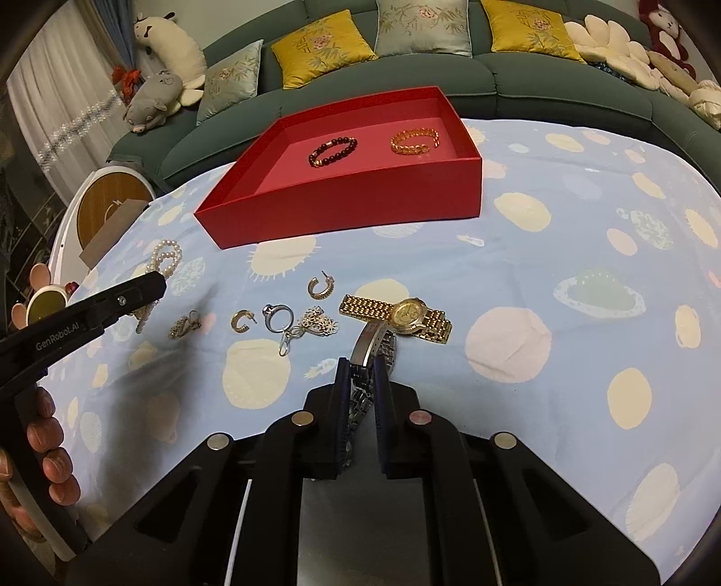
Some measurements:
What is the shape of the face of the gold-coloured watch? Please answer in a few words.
Round
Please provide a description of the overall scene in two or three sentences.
A black gripper holds a silver-coloured metal band above a table covered with a light blue patterned cloth, on which a gold-coloured watch and various pieces of jewellery are laid out. An open red box containing two beaded bracelets stands behind them. In the background there is a green sofa with cushions and plush toys.
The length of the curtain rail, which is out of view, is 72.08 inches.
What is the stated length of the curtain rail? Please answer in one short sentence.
The stated length of the curtain rail is 72.08 inches.
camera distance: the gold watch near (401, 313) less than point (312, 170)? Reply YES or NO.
YES.
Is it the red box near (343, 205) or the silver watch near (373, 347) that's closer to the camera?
The silver watch.
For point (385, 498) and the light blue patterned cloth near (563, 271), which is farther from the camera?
The light blue patterned cloth near (563, 271).
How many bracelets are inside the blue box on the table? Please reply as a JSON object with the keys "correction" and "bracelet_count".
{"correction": "The box on the table is red, not blue.", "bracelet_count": 2}
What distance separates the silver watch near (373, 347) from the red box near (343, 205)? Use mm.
~114 millimeters.
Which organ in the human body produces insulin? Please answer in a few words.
The pancreas
